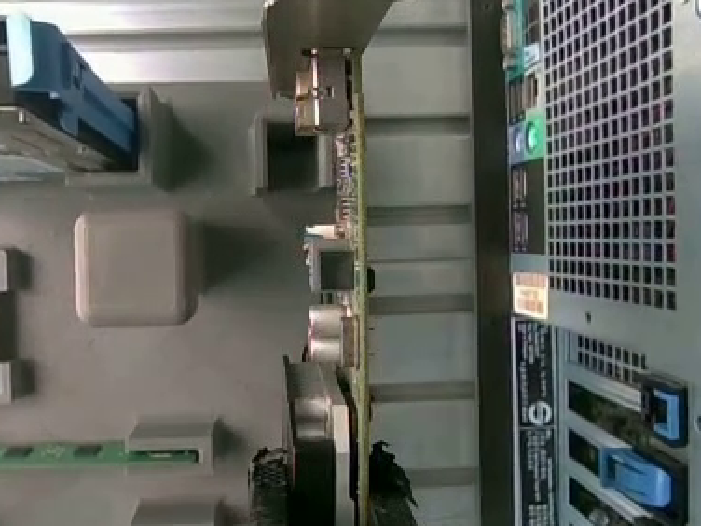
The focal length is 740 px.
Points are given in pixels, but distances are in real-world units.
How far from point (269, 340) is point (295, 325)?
1.3 centimetres

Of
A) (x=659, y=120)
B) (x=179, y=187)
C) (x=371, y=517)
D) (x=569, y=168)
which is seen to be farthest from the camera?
(x=179, y=187)

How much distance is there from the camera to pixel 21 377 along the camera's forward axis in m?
0.307

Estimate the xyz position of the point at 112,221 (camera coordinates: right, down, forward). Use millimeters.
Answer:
(-59, -10, 177)

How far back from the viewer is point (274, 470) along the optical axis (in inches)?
5.85

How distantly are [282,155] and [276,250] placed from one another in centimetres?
5.1

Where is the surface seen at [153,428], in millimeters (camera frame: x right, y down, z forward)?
(-84, 71, 309)

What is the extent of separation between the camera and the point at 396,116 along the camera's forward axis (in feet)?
1.084

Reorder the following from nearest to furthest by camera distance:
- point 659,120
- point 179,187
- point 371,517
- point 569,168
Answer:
point 371,517 → point 659,120 → point 569,168 → point 179,187

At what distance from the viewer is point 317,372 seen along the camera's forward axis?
0.521 feet

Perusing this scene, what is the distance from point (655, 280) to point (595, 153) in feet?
0.177

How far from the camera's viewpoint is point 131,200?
0.311 m

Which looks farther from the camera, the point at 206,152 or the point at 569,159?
the point at 206,152

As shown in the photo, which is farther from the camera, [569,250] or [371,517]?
[569,250]

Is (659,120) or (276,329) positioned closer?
(659,120)

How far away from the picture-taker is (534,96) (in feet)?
0.954

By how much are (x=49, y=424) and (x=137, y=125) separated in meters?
0.137

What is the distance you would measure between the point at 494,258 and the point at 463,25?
4.16 inches

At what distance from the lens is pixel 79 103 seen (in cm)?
19.6

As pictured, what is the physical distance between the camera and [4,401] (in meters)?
0.296

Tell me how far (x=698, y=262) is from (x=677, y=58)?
52mm

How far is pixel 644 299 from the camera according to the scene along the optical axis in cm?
21.3

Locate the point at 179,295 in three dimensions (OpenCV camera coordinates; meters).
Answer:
(-0.042, 0.008, 0.179)
